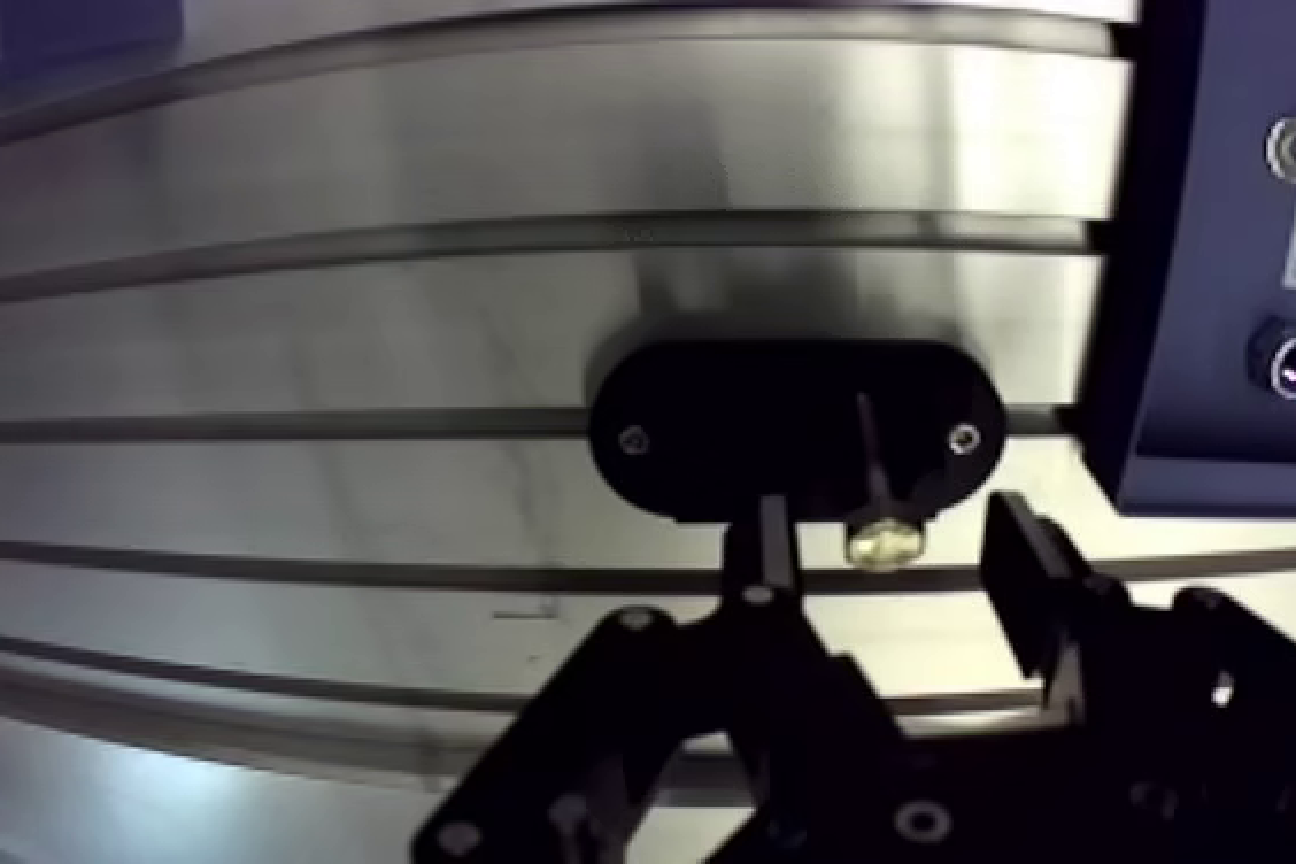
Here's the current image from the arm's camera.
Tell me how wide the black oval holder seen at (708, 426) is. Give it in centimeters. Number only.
4.4
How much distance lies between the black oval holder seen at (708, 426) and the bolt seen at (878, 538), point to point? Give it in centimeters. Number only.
5.4
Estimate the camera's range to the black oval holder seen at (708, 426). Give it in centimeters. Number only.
21.3
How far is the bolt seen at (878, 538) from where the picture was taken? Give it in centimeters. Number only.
17.9
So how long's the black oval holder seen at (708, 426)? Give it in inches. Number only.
4.1
